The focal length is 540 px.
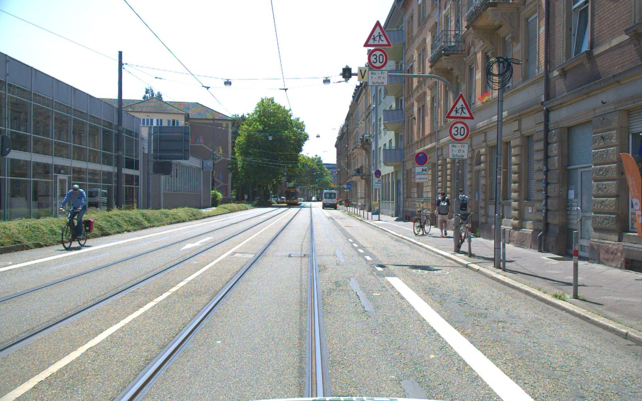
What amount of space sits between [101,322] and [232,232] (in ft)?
57.2

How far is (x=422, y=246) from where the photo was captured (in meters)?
18.6

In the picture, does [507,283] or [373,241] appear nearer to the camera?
[507,283]

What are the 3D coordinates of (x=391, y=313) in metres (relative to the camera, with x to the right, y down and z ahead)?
(0.91, 1.54, 7.49)

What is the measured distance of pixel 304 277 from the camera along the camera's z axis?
10740mm

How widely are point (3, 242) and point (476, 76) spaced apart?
17.7 m

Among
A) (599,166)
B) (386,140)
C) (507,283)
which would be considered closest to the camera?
(507,283)

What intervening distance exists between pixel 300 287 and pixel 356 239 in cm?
1129

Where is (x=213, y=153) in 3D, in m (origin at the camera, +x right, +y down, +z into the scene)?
(-16.32, -5.99, 77.84)

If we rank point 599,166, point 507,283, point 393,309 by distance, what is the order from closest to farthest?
1. point 393,309
2. point 507,283
3. point 599,166

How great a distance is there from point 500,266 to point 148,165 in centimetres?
3584

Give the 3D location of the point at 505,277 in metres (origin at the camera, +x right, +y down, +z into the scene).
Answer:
(3.61, 1.54, 10.88)

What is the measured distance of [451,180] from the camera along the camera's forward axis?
26.2 metres

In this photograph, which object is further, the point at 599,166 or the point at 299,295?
the point at 599,166

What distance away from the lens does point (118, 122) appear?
1427 inches

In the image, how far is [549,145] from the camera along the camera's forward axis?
50.6 ft

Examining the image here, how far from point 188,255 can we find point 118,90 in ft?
84.9

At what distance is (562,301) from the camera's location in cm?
832

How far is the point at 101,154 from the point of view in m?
34.0

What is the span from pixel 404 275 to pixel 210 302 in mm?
4659

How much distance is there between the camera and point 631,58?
11.5m

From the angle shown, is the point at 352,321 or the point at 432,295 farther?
the point at 432,295

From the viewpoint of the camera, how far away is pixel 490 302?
8522mm
